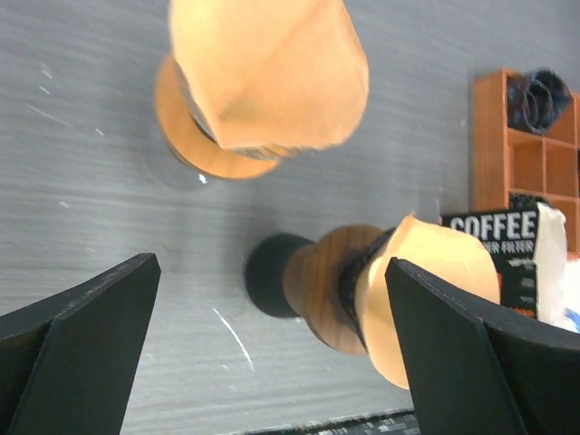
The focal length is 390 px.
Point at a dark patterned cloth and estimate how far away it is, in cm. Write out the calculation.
Position in the image: (539, 94)
Edge pixels: (538, 70), (540, 134)
Size in the image = sqrt((540 - 538)**2 + (134 - 70)**2) = 64 px
Physical size ~ 8.9 cm
Depth = focal length * physical size / size in the image = 390 * 8.9 / 64 = 54.2 cm
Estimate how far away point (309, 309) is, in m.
0.282
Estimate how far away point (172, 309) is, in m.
0.378
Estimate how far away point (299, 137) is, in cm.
20.0
